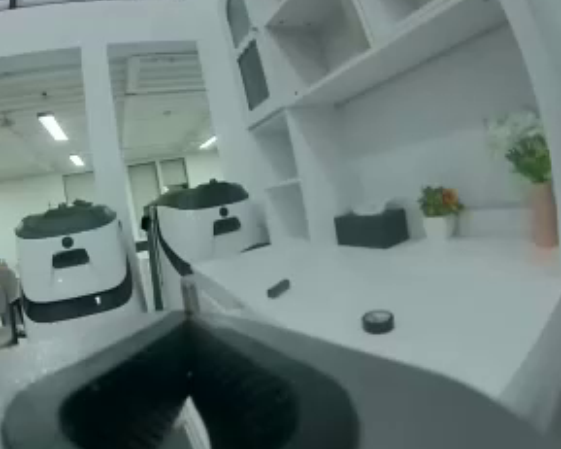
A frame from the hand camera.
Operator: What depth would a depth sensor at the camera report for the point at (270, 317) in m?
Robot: 0.58
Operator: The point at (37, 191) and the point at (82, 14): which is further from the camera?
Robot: point at (37, 191)
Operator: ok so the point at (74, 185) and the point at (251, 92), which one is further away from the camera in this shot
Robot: point at (74, 185)
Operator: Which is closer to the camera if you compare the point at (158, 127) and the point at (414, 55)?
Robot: point at (414, 55)
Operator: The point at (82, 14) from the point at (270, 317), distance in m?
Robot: 2.47
